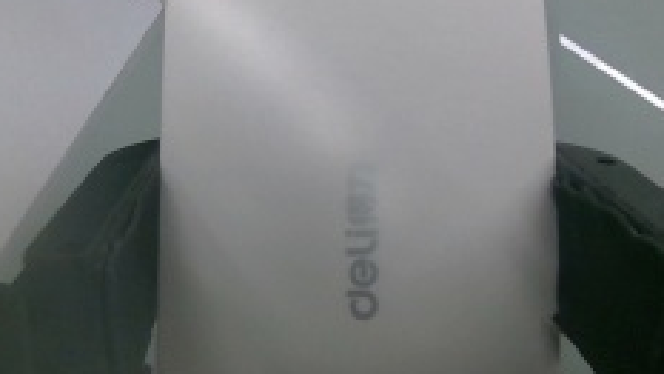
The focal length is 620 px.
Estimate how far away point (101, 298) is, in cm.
7.0
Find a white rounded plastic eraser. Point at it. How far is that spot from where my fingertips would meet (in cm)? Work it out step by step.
Where the fingertips would meet: at (347, 181), depth ≈ 11.2 cm
White rounded plastic eraser: at (360, 361), depth ≈ 8.5 cm
Forward = object depth − fingertip depth = 8.5 − 11.2 = -2.7 cm
Right of the fingertips ≈ 0.0 cm
Down from the fingertips ≈ 2.3 cm
Total distance = √(forward² + right² + down²) = √((-2.7)² + 0.0² + 2.3²) = 3.5 cm
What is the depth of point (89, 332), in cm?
7.0
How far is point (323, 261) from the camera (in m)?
0.086
